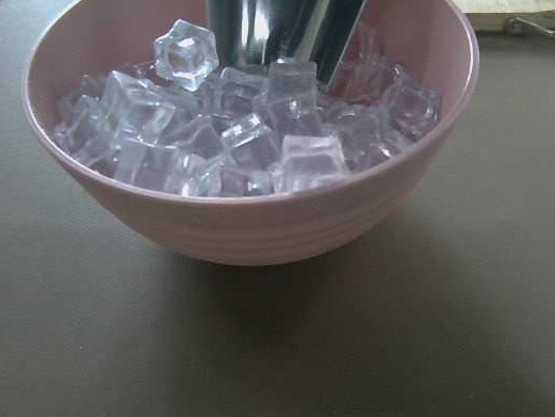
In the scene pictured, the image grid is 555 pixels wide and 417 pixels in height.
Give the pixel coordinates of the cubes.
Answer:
(218, 140)

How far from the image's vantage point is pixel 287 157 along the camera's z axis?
0.212m

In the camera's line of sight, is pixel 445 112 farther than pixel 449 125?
Yes

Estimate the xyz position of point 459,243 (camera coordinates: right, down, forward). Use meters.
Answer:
(0.098, 0.019, 0.264)

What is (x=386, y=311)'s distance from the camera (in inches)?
9.50

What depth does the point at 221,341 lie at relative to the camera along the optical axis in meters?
0.237

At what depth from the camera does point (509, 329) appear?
0.759 feet

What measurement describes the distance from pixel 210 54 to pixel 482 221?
0.570 ft

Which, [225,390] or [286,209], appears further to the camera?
[225,390]

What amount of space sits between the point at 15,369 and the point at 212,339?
9.3 centimetres

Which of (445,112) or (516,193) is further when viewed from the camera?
(516,193)

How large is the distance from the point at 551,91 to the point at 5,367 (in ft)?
1.213

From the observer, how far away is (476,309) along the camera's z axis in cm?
23.9

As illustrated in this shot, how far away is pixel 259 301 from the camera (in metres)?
0.250

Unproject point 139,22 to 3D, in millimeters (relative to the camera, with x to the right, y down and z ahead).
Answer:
(-76, -101, 275)

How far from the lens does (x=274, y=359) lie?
0.229 m

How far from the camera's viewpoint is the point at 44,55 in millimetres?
230

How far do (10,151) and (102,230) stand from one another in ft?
0.342
